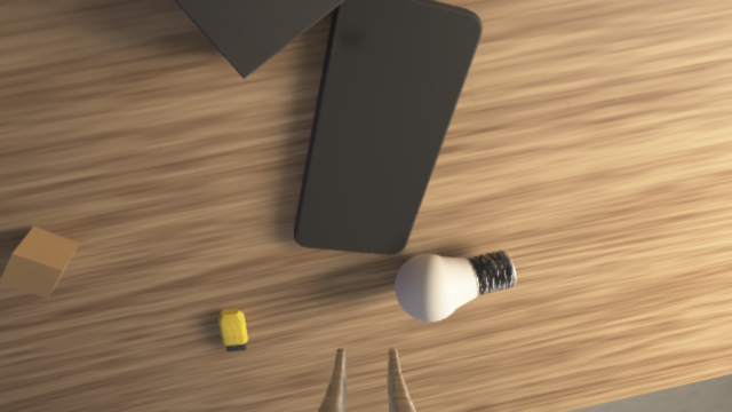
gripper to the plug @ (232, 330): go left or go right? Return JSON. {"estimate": "left"}
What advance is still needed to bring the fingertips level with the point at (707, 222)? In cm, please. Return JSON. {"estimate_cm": 19.1}
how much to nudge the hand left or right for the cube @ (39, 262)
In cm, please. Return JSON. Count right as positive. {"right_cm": -16.9}
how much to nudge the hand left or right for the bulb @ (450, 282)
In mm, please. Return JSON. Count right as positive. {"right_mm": 50}
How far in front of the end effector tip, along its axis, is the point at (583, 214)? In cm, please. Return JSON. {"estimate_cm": 17.4}
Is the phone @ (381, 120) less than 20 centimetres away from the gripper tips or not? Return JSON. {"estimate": true}
